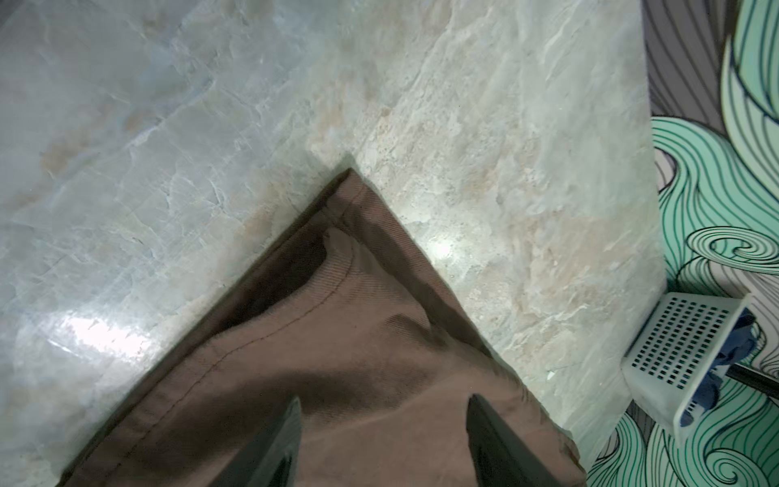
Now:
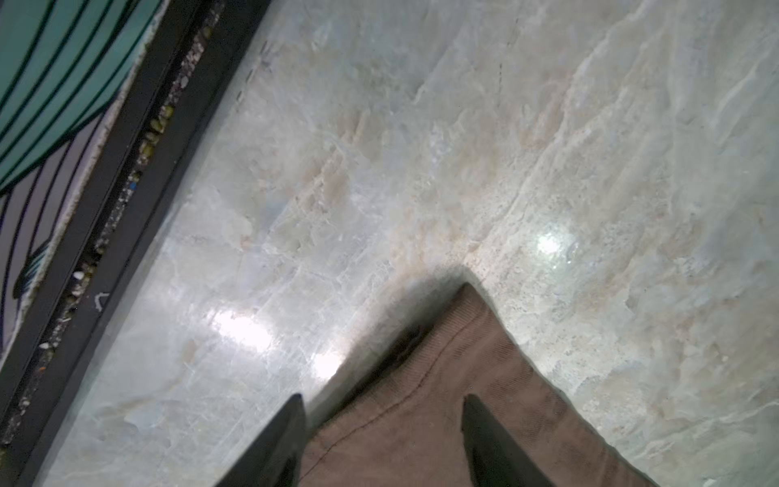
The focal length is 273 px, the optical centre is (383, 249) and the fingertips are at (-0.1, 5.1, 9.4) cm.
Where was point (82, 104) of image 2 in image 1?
out of view
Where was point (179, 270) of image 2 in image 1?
[51, 34]
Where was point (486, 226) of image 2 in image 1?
[395, 93]
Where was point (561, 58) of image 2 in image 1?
out of view
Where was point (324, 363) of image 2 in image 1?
[239, 208]
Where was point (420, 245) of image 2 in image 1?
[339, 95]
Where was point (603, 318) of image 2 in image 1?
[481, 210]
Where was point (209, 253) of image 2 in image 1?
[99, 25]
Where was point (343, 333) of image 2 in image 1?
[261, 174]
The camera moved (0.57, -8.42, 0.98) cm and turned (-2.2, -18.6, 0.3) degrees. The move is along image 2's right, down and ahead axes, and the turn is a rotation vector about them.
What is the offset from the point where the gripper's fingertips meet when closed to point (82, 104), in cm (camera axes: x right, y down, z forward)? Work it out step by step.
Match in image 1: out of view, so can't triangulate
Depth by eye: about 11.7 cm
Right of the camera: about -12.9 cm
Down from the camera: about -5.9 cm
Offset = (right, down, depth) - fingertips = (-12.9, -5.9, 11.7) - (-0.1, 5.1, 9.4) = (-12.8, -11.0, 2.3) cm
Would closing now pinch that exact spot? no
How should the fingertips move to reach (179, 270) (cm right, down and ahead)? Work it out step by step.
Match in image 1: (51, 34)
Lens distortion: small
Corrected for the turn = (51, 34) rotated by (2.2, 18.6, -0.3) degrees = (207, 76)
Shift in y = 76 - 270 = -194 px
Pixels from centre = 76 - 249 = -173 px
Depth = (focal length * move down - pixels from centre * move ahead) / shift = (273 * (-8.42) - (-173) * 0.98) / (-194) = (-2298.66 - (-169.54)) / (-194) = -2129.12 / (-194) = 11.0 cm
Right of the camera = (x - centre x) * depth / focal length = (179 - 383) * 11.0 / 273 = -8.2 cm
Down from the camera = (y - centre y) * depth / focal length = (270 - 249) * 11.0 / 273 = 0.8 cm
Offset = (right, down, depth) - fingertips = (-8.2, 0.8, 11.0) - (-0.1, 5.1, 9.4) = (-8.1, -4.3, 1.6) cm
Would closing now pinch that exact spot? no
